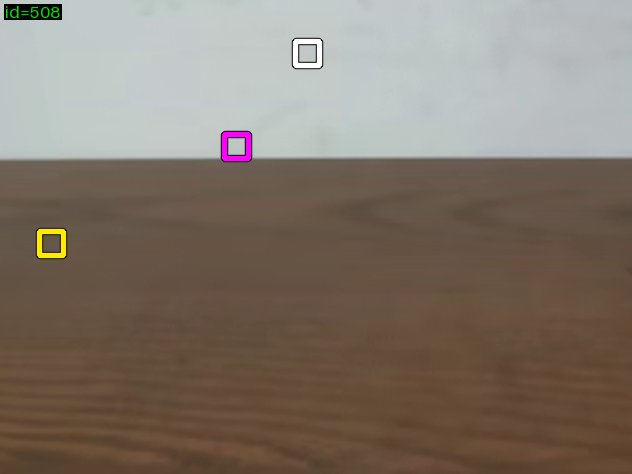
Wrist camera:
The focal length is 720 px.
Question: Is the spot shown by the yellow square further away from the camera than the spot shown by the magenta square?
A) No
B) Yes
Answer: A

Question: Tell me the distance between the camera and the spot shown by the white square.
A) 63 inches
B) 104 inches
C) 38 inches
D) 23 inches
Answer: D

